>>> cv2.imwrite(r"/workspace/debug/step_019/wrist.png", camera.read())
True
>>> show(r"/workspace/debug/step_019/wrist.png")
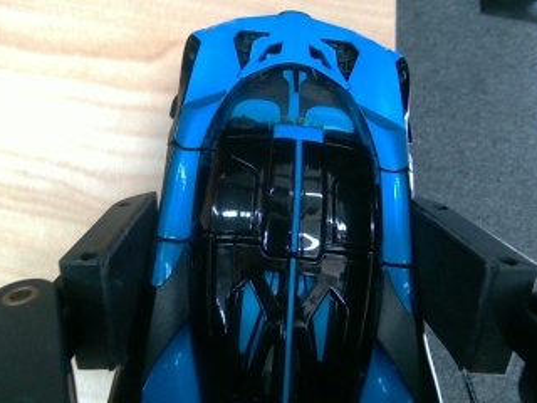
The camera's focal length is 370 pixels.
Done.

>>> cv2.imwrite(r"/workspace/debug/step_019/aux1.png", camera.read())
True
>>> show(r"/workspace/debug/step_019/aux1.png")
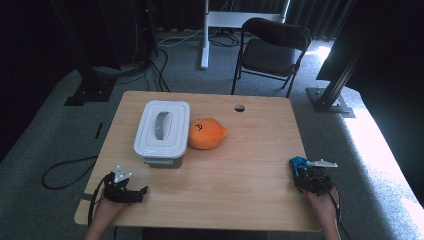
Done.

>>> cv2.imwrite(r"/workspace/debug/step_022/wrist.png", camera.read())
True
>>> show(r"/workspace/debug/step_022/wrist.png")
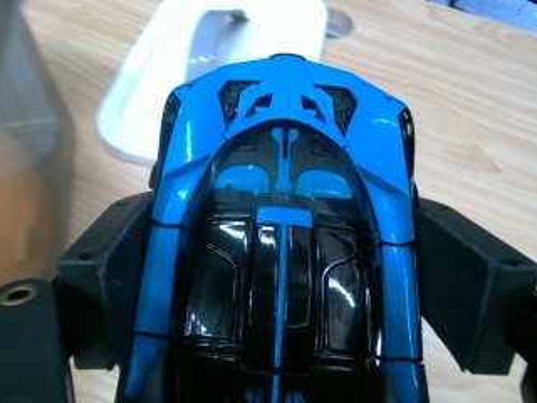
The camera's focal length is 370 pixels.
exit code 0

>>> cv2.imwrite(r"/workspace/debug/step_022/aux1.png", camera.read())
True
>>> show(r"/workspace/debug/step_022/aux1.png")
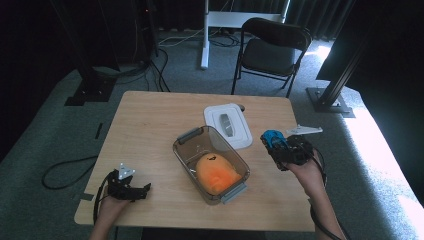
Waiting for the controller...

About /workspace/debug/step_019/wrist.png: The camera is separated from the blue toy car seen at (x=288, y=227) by 8.1 centimeters.
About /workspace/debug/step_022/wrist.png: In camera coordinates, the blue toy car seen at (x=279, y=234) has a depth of 7.8 centimeters.
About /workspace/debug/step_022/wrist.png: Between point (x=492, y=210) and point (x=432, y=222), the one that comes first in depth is point (x=432, y=222).
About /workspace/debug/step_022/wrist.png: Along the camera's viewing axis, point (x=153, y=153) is 29.3 centimeters out.
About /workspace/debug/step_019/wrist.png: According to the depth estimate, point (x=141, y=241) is 7.8 centimeters from the camera.
